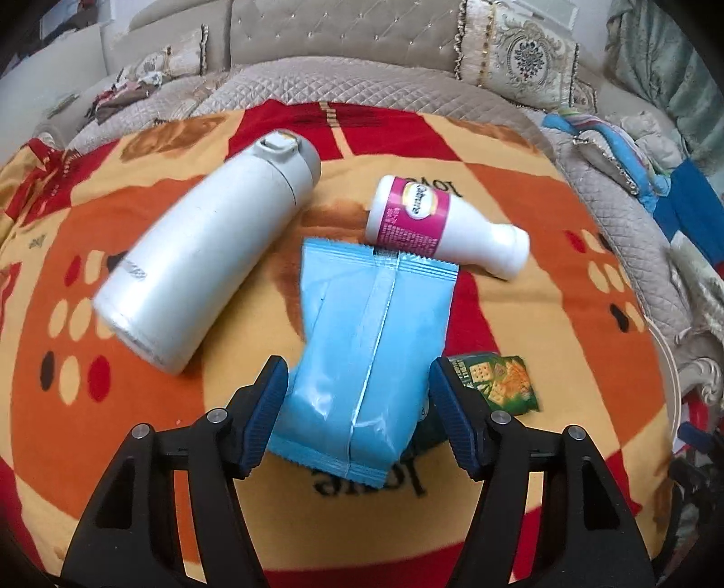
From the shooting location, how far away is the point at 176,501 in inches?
3.73

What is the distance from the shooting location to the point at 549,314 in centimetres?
17.7

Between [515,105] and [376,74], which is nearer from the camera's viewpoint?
[376,74]

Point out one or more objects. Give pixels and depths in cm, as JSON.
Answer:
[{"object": "light-blue sealed packet", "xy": [366, 343], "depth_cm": 12.1}, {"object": "tipped-over white bottle", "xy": [441, 223], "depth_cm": 15.6}, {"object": "green cracker wrapper", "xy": [502, 380], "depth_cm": 12.7}, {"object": "white steel flask", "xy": [203, 267], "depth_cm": 11.8}]

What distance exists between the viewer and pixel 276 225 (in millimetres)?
160

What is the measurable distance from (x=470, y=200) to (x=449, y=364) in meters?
0.19

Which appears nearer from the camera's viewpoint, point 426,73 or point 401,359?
point 401,359

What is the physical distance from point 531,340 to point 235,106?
0.97 m

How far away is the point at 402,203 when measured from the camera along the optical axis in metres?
0.16

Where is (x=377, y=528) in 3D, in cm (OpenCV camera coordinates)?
(0.9, 11.6, 10.3)

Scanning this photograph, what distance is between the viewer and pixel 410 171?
250 millimetres

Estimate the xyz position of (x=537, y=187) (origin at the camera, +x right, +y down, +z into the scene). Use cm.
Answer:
(22.1, -13.5, 27.5)

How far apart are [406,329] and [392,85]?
93.9 cm

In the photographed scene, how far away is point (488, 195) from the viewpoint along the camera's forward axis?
24.4cm

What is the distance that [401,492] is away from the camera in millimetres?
114

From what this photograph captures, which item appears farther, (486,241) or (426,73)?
(426,73)

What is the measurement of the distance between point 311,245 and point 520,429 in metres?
0.13

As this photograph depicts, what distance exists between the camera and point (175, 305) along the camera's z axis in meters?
0.10
